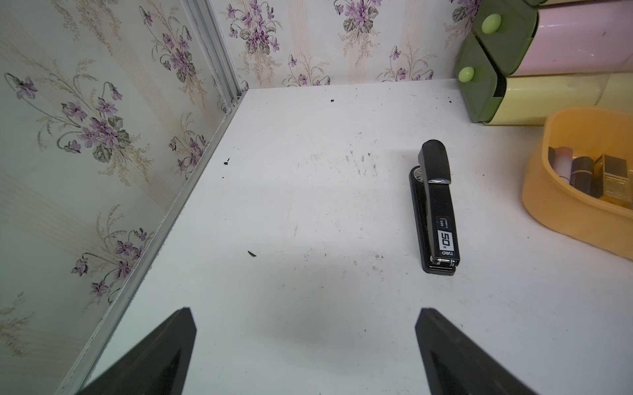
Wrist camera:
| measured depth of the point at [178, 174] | 0.431 meters |
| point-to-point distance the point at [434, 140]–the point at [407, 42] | 0.308 meters |
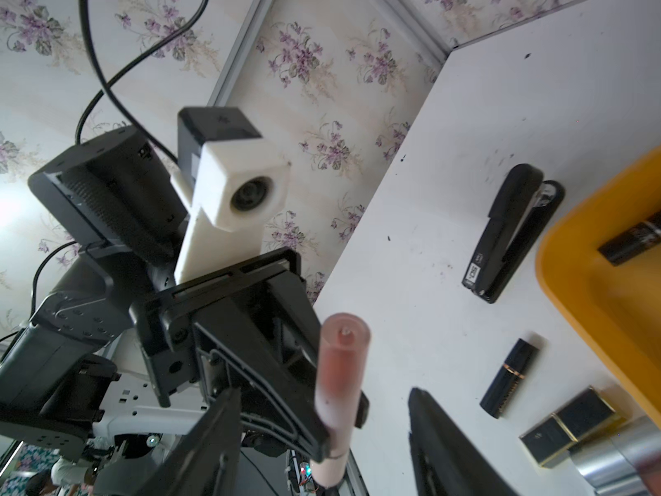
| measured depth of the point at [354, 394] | 0.109 meters |
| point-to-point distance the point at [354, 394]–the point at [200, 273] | 0.099 meters |
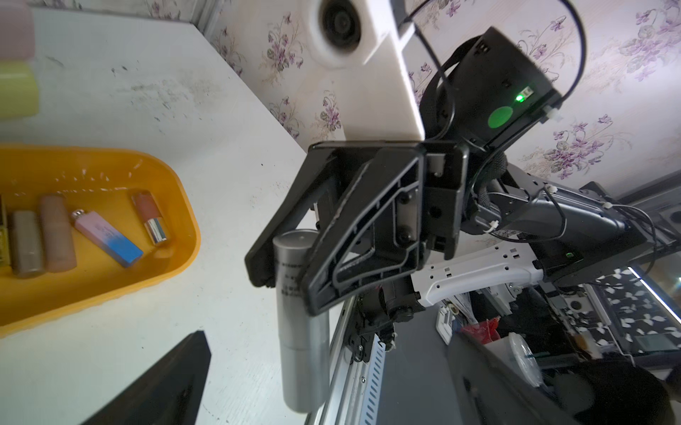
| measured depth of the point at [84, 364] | 0.238 meters |
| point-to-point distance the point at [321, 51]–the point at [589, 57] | 0.673 meters |
